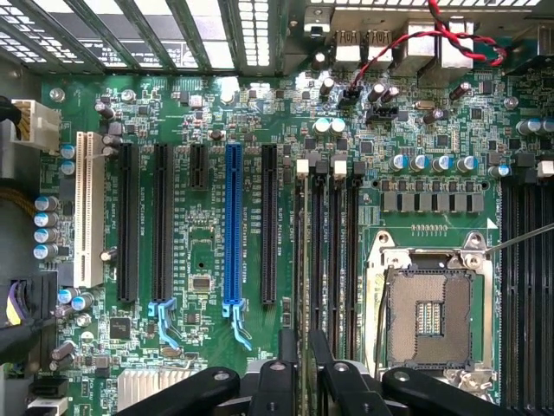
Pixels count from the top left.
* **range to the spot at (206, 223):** 20.2 cm
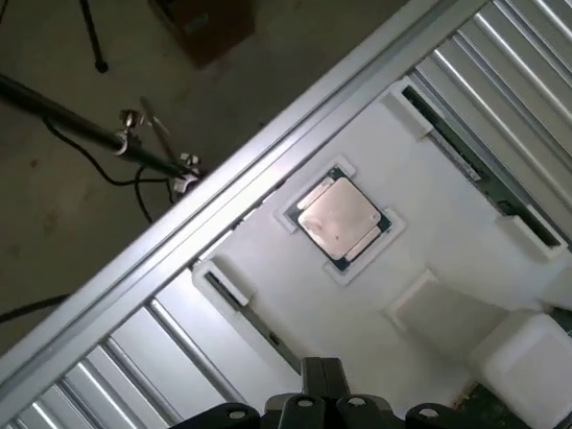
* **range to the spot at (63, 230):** 112.8 cm
